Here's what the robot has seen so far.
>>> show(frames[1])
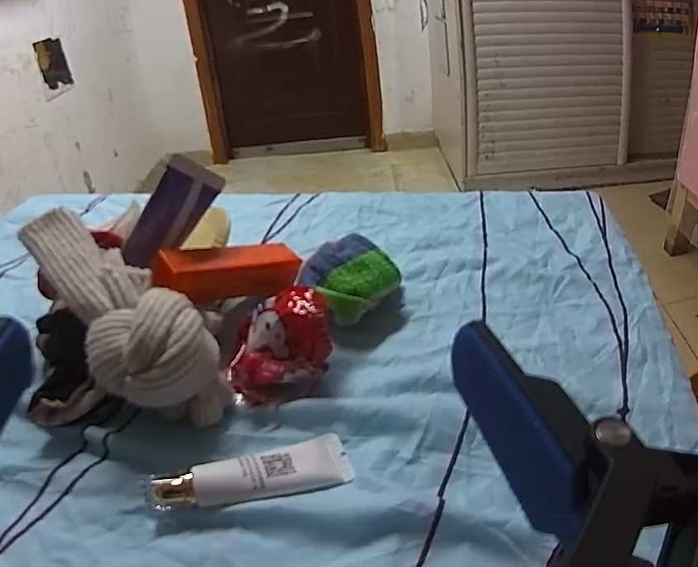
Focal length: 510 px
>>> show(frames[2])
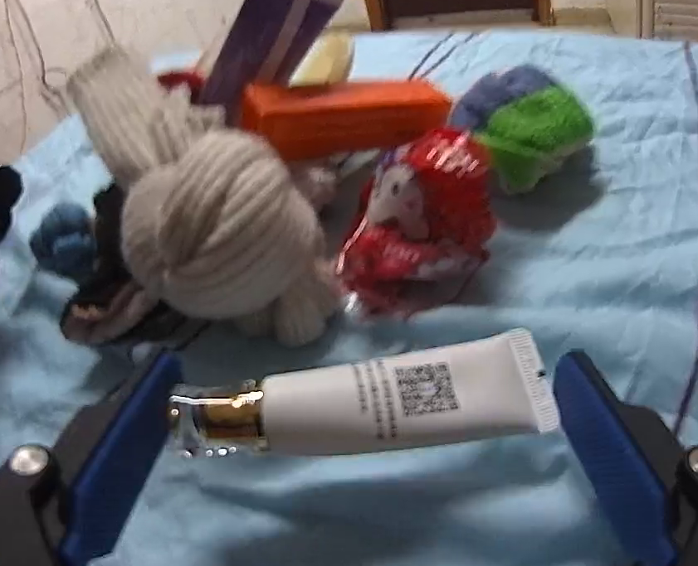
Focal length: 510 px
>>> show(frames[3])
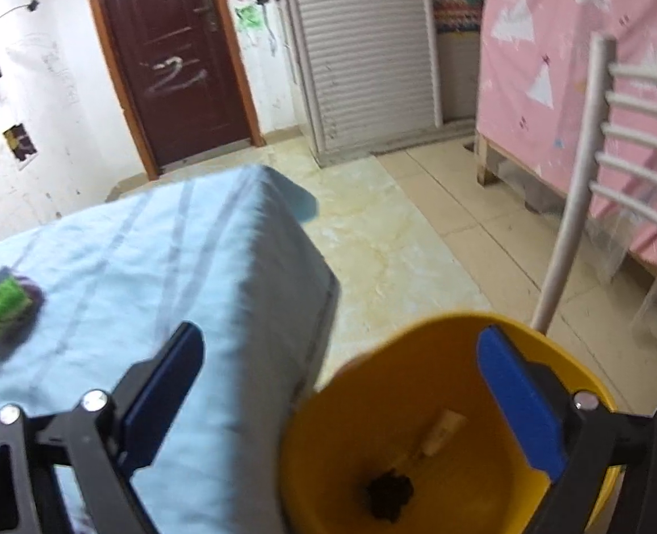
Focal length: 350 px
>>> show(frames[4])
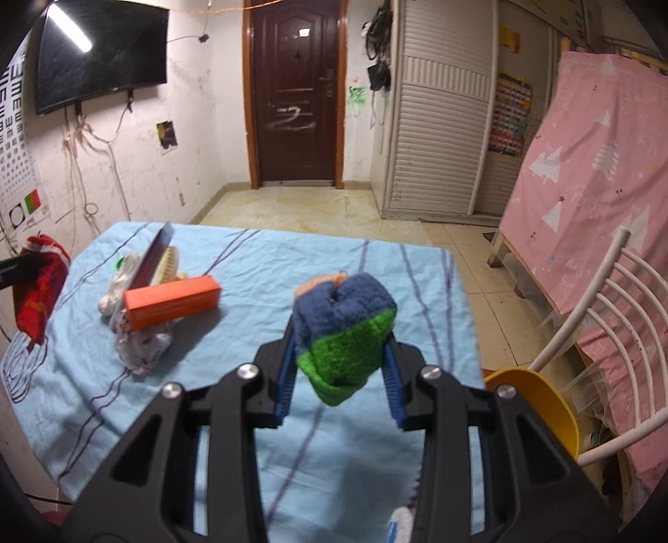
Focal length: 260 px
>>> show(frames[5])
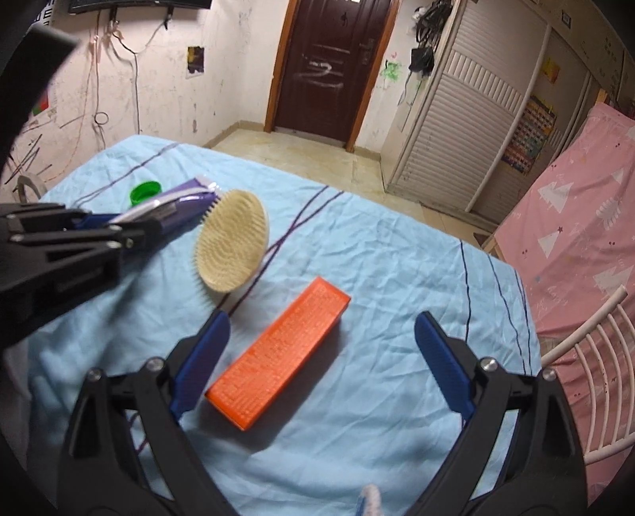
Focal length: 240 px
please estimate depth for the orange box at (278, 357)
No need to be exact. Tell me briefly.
Maybe 0.1 m.

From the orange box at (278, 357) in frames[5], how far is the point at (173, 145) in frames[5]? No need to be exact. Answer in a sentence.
I'd say 0.3 m.

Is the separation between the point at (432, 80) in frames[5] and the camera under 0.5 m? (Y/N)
N

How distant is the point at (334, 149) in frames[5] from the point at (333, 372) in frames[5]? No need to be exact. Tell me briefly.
~2.3 m

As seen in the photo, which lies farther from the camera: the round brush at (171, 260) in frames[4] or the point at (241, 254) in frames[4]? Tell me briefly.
the point at (241, 254) in frames[4]

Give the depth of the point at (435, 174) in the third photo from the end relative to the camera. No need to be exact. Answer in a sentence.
It's about 1.7 m away.

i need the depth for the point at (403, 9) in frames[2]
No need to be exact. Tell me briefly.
Looks like 2.3 m.

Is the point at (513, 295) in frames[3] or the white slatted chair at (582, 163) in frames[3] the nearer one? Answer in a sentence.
I'd say the white slatted chair at (582, 163) in frames[3].

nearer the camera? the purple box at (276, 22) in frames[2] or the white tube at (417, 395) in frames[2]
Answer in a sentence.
The white tube is closer.

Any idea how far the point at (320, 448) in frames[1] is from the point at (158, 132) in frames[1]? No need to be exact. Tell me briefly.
Roughly 2.6 m.

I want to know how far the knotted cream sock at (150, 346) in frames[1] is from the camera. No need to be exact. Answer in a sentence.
That's 0.2 m.

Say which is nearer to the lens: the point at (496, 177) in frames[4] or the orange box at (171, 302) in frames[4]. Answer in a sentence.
The orange box at (171, 302) in frames[4] is nearer.

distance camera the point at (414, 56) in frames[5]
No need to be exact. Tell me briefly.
Looks like 1.1 m.

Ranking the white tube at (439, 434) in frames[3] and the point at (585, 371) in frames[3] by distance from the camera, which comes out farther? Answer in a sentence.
The white tube at (439, 434) in frames[3] is the more distant one.

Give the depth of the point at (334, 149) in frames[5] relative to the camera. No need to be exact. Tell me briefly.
Estimated at 2.2 m.

